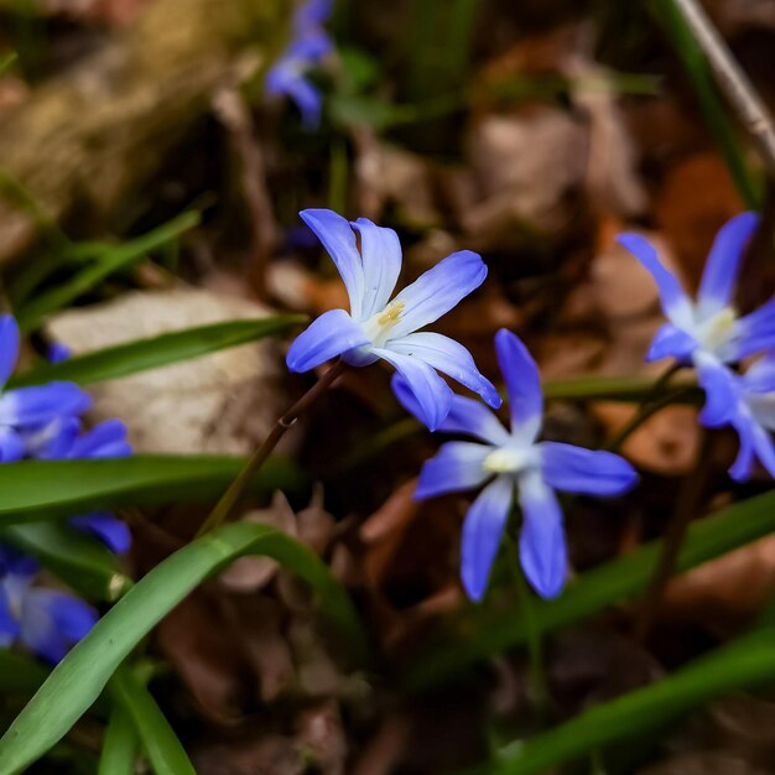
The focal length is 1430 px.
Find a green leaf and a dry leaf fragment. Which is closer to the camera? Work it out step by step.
Green leaf: at (155, 352), depth ≈ 20.2 cm
Dry leaf fragment: at (187, 386), depth ≈ 24.2 cm
Compare the depths: 20.2 < 24.2
Answer: green leaf
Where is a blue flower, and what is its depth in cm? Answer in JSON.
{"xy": [513, 473], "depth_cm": 19.6}
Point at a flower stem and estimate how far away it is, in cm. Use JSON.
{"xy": [674, 537], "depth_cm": 20.3}
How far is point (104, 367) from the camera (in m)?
0.201
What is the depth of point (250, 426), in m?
0.240
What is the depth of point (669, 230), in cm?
30.7
